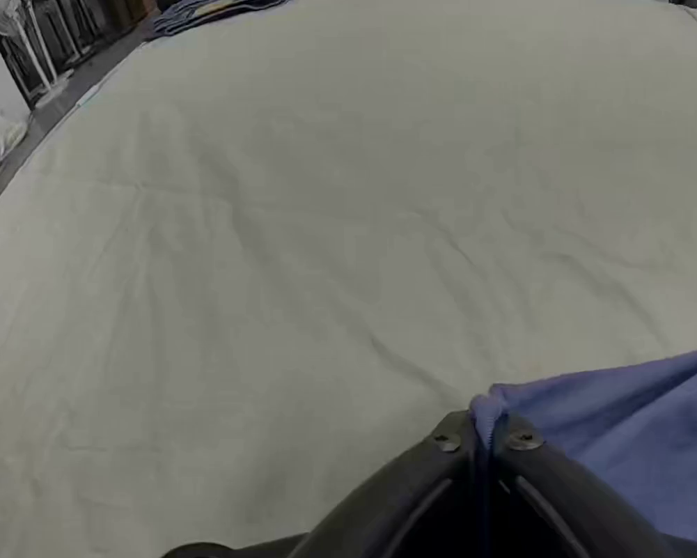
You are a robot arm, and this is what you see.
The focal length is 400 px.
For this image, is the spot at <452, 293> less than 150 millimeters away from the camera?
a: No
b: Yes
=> a
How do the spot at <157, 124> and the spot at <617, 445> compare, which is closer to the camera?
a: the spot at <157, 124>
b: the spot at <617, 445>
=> b
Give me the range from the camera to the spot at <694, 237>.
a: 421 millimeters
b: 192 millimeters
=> b
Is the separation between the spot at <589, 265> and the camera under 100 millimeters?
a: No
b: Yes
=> a
